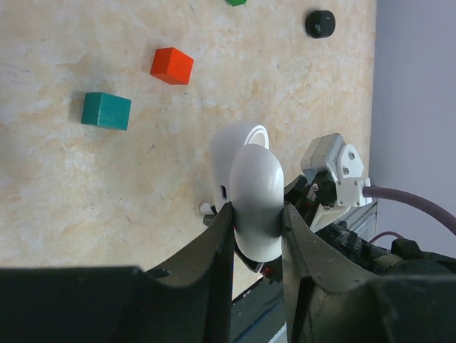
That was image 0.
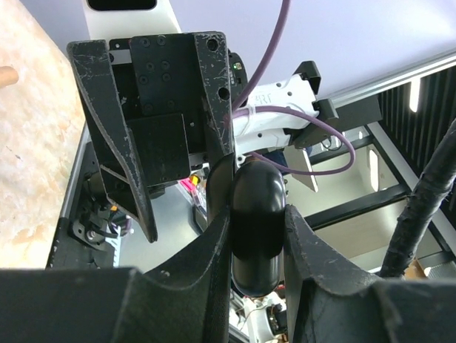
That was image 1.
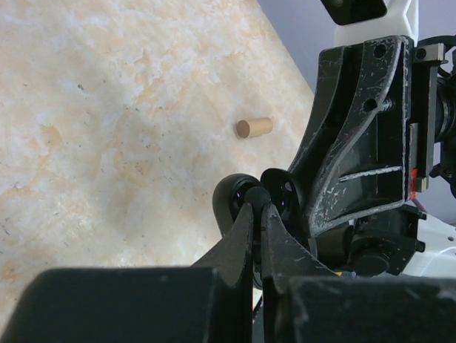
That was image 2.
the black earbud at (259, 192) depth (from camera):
0.150 m
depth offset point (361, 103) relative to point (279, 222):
0.059 m
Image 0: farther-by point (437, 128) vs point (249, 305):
0.204 m
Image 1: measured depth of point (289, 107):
0.405 m
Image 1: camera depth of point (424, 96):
3.213 m
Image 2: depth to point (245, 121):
0.427 m
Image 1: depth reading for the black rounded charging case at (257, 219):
0.132 m
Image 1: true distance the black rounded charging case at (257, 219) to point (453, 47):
0.936 m
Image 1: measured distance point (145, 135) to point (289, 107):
0.234 m
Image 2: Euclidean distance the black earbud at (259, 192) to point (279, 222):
0.033 m
